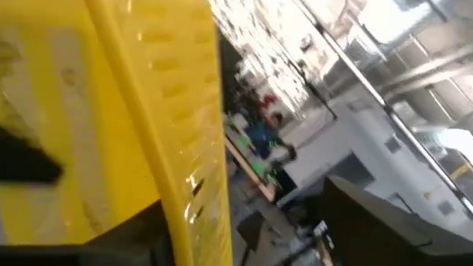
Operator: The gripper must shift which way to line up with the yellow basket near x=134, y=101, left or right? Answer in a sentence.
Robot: The lateral correction needed for the yellow basket near x=134, y=101 is to the left.
